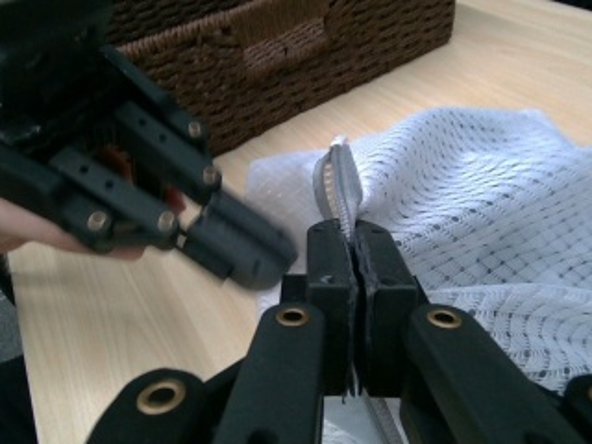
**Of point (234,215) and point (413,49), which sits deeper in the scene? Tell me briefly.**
Point (413,49) is farther.

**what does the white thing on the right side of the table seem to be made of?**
it seems to be made of mesh fabric.

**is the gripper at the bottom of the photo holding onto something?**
yes, it is

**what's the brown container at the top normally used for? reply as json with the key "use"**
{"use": "storing and carrying things"}

